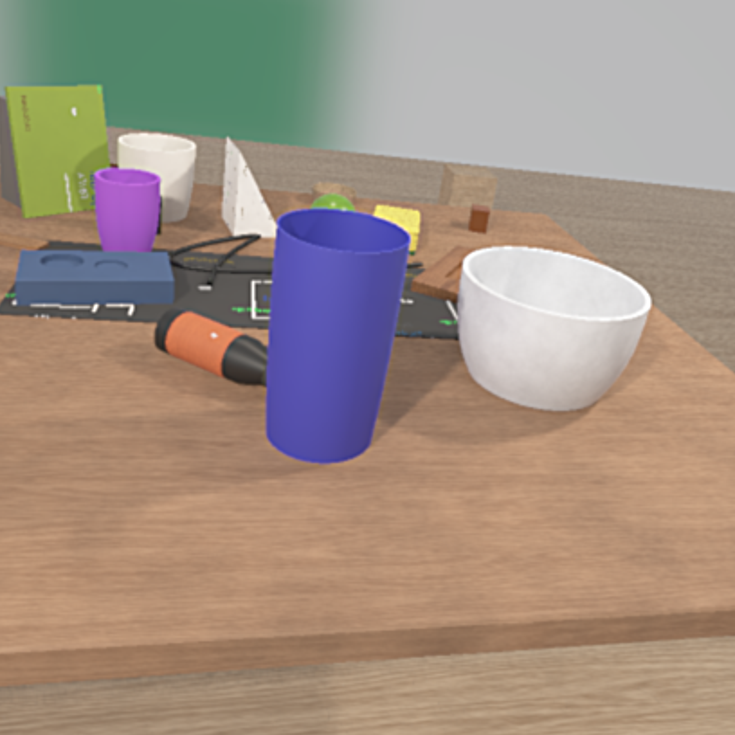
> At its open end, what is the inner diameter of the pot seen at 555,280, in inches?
6.9
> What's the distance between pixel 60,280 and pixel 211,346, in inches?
8.1
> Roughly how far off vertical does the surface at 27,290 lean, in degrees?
1
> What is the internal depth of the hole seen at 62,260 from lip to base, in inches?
0.3
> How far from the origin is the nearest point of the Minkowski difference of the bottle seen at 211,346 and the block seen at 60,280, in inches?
3.4
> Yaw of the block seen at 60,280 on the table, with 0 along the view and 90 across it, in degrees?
68
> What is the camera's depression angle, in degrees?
28
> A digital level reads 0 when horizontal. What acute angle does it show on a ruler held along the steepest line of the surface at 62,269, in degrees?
7
